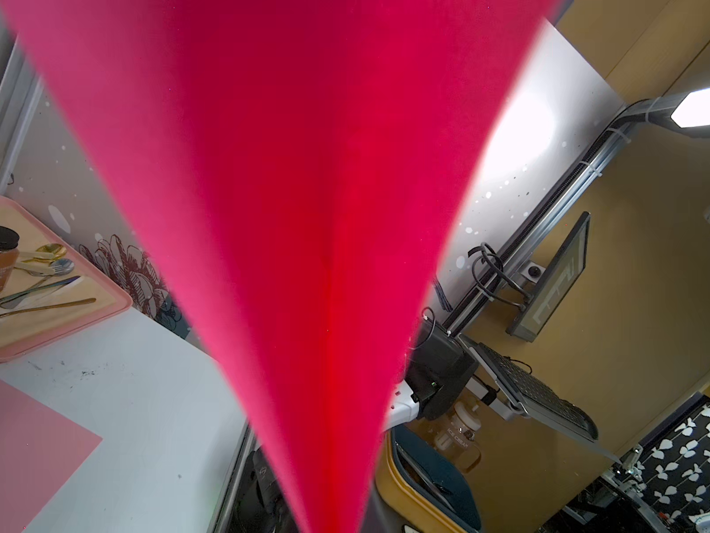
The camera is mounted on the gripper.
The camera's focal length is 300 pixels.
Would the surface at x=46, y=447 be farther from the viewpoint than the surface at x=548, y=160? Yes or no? No
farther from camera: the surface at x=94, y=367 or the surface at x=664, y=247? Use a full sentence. Checking the surface at x=94, y=367 against the surface at x=664, y=247, the farther from the camera turns out to be the surface at x=664, y=247.
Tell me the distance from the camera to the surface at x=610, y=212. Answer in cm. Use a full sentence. Relative to the camera, the surface at x=610, y=212 sits at a depth of 73.9 centimetres.
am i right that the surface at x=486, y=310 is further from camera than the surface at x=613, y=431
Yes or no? No
